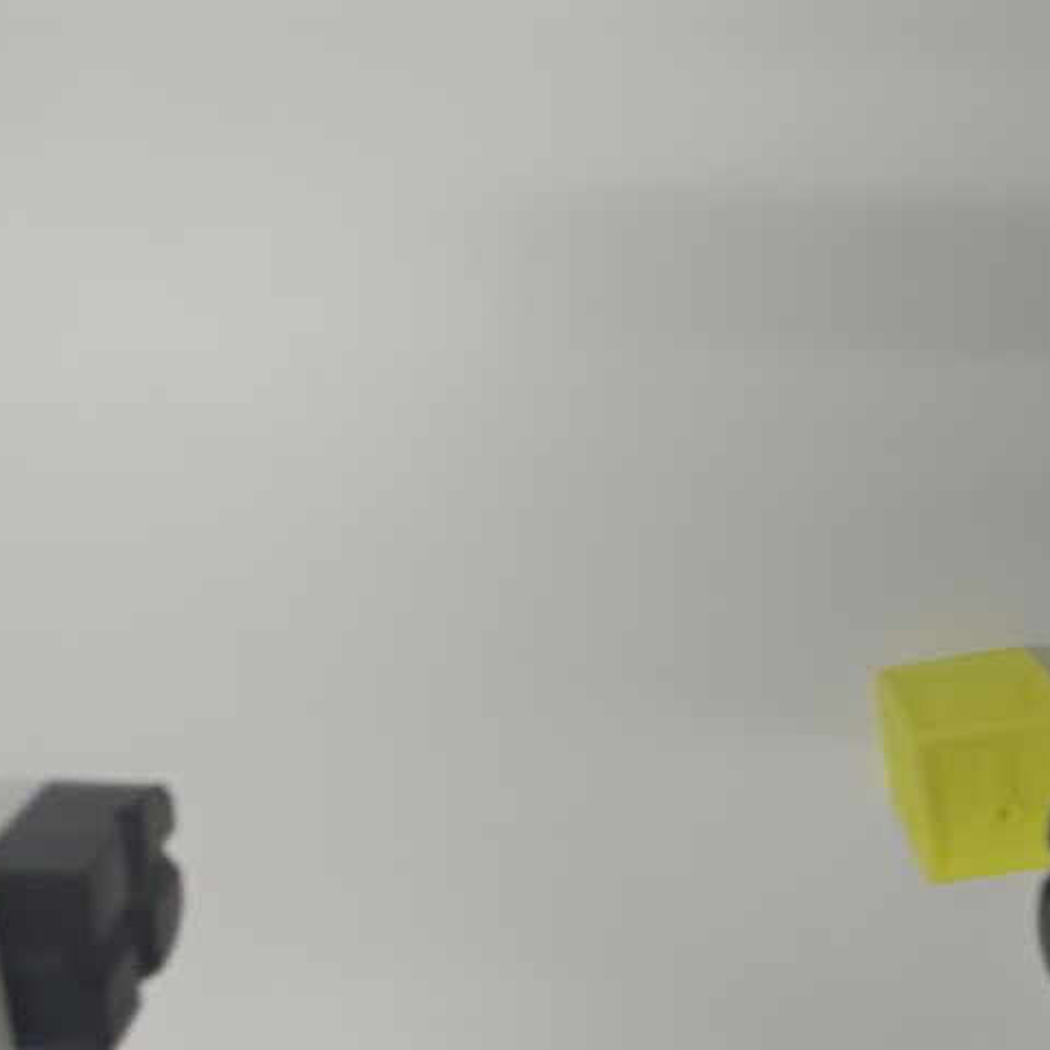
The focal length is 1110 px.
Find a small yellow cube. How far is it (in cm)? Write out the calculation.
Position in the image: (981, 731)
Edge pixels: (973, 656), (1001, 872)
Size in pixels = √((1001 - 973)² + (872 - 656)²) = 218 px
Physical size ≈ 7.2 cm
Depth = focal length × physical size / size in pixels = 1110 × 7.2 / 218 = 36.7 cm
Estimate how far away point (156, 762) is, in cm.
40.9
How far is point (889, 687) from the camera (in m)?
0.386
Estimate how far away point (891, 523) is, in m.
0.386
